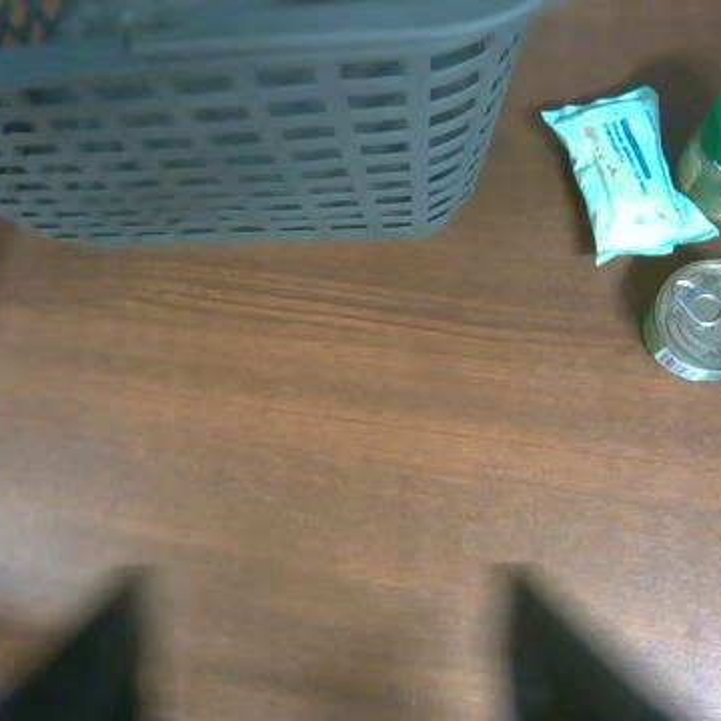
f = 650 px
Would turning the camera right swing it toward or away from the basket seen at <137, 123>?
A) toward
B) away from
B
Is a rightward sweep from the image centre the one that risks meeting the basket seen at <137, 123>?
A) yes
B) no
B
